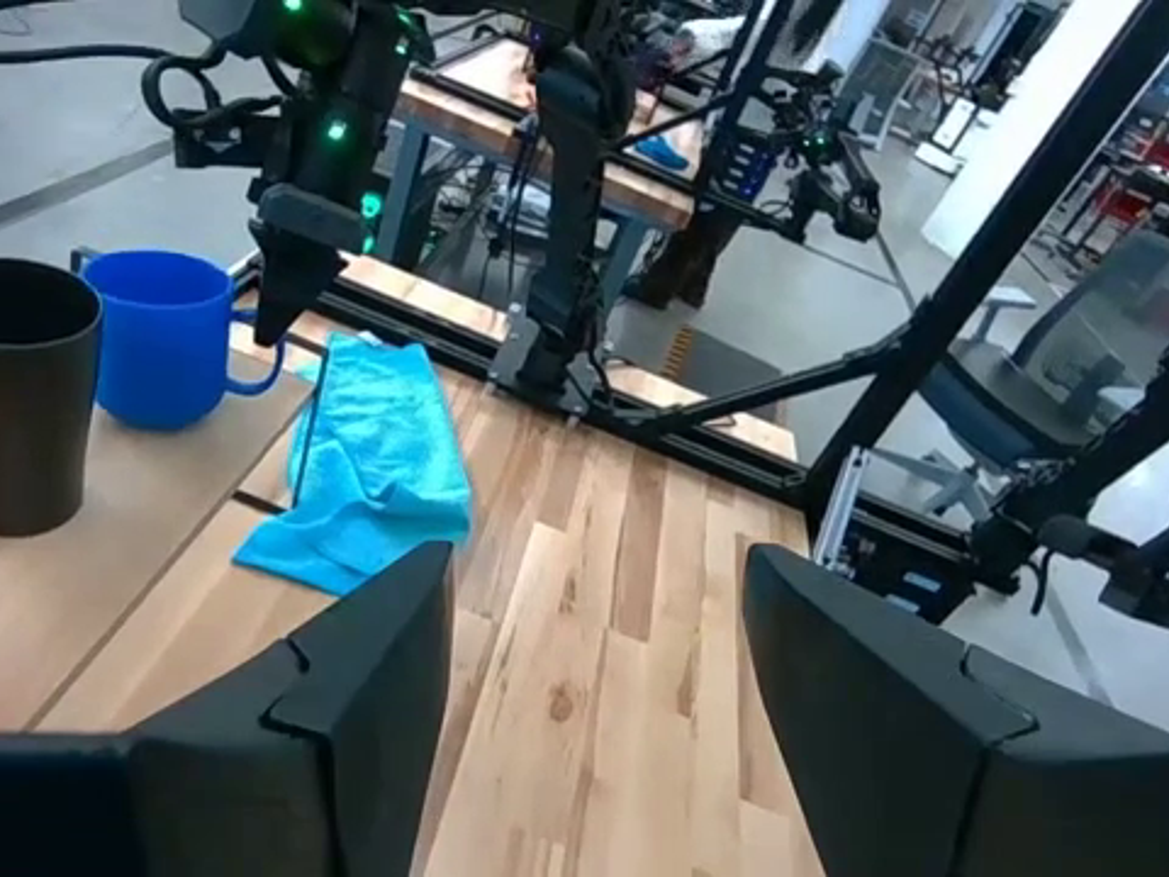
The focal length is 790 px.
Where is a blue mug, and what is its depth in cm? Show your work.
Pixel: (164, 342)
Opposite edges: (173, 254), (196, 421)
Size in the image = √((196 - 173)² + (421 - 254)²) = 169 px
Real size ≈ 10.8 cm
Depth = focal length · real size / size in the image = 790 · 10.8 / 169 = 50.5 cm
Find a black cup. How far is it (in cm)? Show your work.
Pixel: (8, 313)
Opposite edges: (6, 259), (6, 534)
Size in the image = 534 - 259 = 275 px
Real size ≈ 14.2 cm
Depth = focal length · real size / size in the image = 790 · 14.2 / 275 = 40.8 cm
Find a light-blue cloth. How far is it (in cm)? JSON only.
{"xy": [381, 503], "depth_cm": 69.7}
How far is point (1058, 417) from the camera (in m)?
2.48
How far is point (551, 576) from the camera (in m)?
0.74
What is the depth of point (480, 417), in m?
0.90
